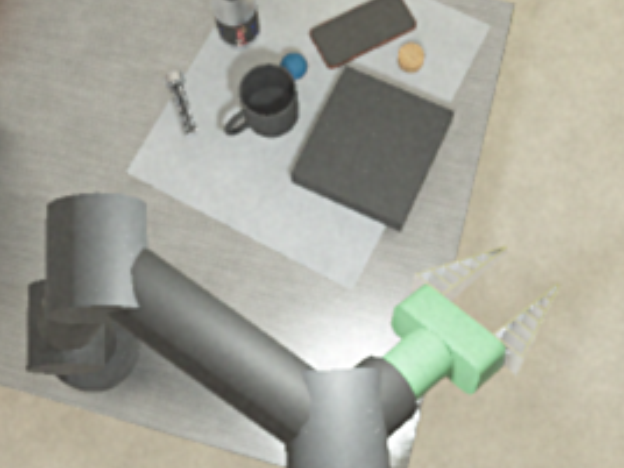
Would the phone located at (x=362, y=29) be more than 90 cm from the camera in this shot?
yes
What is the distance between the camera and the surface at (x=336, y=105)?
146 cm
How far does the mug located at (x=266, y=98) lie from the point of view of this shot?
151 cm
From this vantage point, how far off is the bottle located at (x=236, y=15)?
143 cm
Could you check if the box located at (x=373, y=147) is closer to the camera than 200 cm?
yes
Check which of the surface at (x=434, y=366) and the surface at (x=261, y=254) is farther from the camera.
the surface at (x=261, y=254)
Give me the depth of the surface at (x=147, y=329).
94 cm
Estimate the camera's range to the surface at (x=396, y=143).
145 cm
